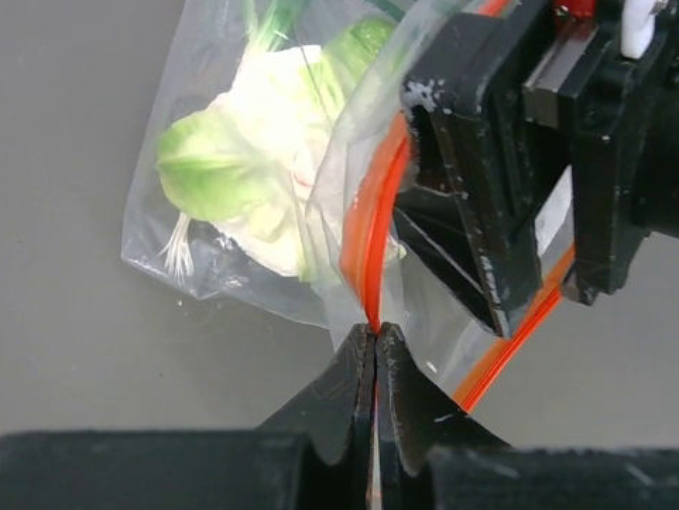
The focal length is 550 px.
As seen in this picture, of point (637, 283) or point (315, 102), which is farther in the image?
point (637, 283)

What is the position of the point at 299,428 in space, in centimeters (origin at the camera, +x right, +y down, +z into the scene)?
(-0.6, 2.5, 8.1)

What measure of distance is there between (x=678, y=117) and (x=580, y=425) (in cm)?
23.6

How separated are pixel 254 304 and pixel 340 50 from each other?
140mm

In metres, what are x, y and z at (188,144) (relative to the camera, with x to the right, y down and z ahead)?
(-0.067, -0.049, 0.251)

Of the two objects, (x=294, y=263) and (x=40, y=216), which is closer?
(x=294, y=263)

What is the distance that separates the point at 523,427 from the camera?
298 millimetres

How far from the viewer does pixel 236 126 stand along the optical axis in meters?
0.250

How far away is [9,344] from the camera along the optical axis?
29.6cm

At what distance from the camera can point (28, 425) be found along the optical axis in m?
0.286

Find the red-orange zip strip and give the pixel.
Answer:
(390, 195)

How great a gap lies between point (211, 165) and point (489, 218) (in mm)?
161

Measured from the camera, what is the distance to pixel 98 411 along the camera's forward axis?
290 mm

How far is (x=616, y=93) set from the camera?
0.322ft

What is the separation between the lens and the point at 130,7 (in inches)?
13.88

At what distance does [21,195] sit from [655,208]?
31.8 centimetres

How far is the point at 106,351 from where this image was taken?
29.8cm

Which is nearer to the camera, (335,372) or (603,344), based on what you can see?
(335,372)
